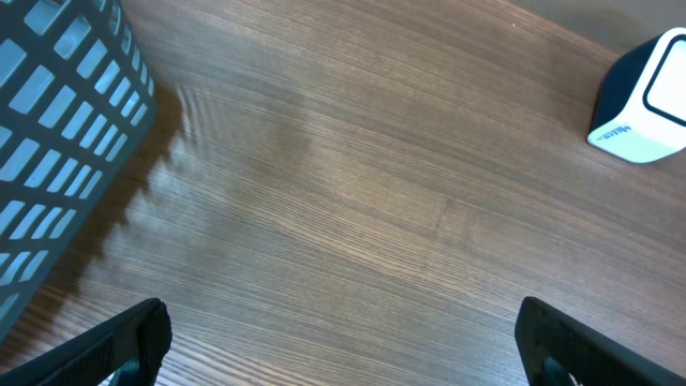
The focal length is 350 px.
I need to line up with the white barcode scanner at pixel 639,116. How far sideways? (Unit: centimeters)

For the white barcode scanner at pixel 639,116: 31.9 centimeters to the right.

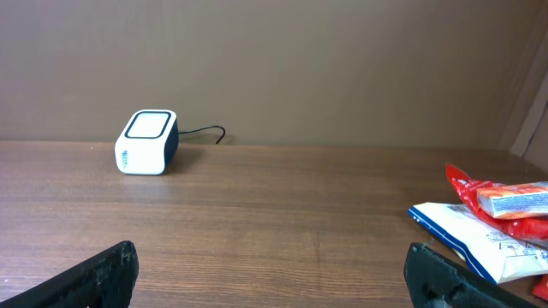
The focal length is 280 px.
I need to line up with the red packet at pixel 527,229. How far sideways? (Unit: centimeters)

For the red packet at pixel 527,229: 26.8 centimeters to the right.

